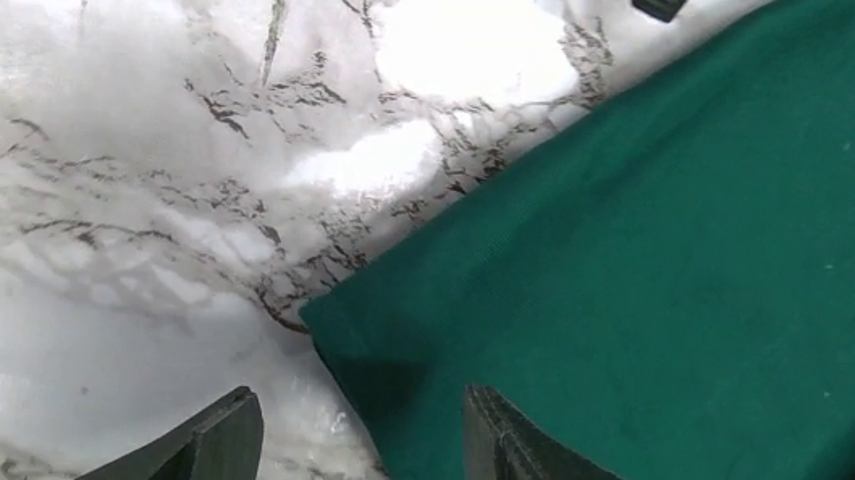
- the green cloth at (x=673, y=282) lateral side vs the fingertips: right
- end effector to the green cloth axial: 55 millimetres
